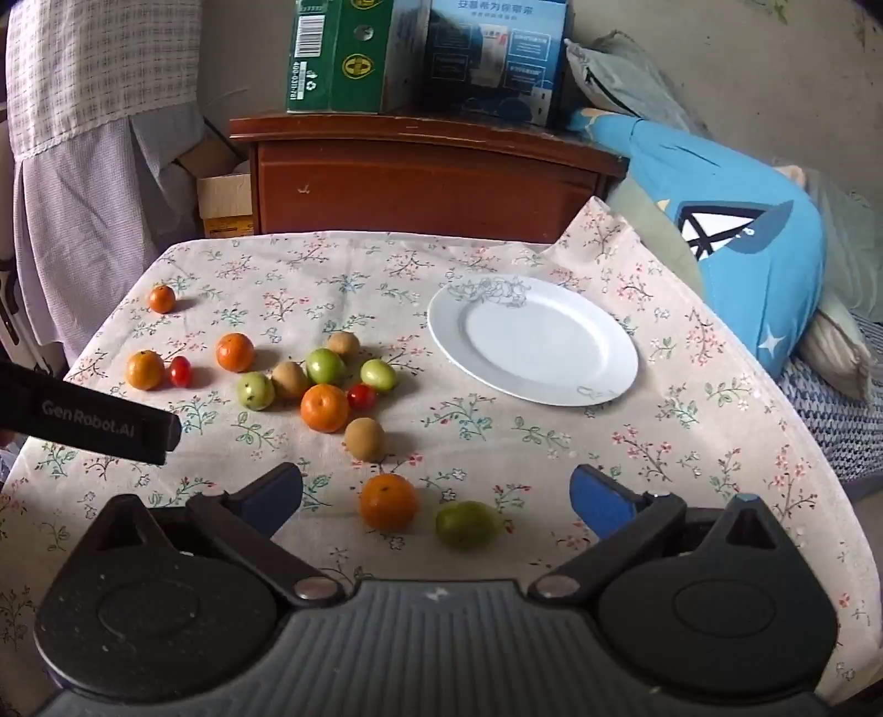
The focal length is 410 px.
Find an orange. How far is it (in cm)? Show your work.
Location: (387, 501)
Edges: (359, 503), (418, 503)
Apparent size = 418 − 359 = 59 px
True size ≈ 3.2 cm
Depth = focal length × true size / apparent size = 410 × 3.2 / 59 = 22.2 cm
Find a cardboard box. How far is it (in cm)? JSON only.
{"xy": [357, 53], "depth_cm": 34.3}
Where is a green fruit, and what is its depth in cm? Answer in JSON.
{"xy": [470, 524], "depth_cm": 21.1}
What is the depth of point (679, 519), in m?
0.074
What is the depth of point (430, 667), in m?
0.041
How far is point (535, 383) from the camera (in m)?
0.332
